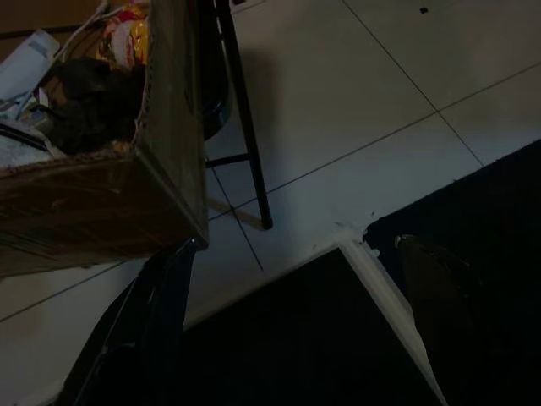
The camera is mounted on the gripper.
Q1. The surface at column 505, row 61 or the surface at column 85, row 63: which one is farther away from the camera?
A1. The surface at column 505, row 61, it's more distant.

Q2. The surface at column 369, row 52 — depth?
A2. The depth is 975 mm.

Q3. Does the surface at column 159, row 228 or the surface at column 32, row 79 sit farther from the camera?
A3. Probably the surface at column 32, row 79.

Q4. How far does the camera sit from the surface at column 198, row 313?
A4. 742 mm or so.

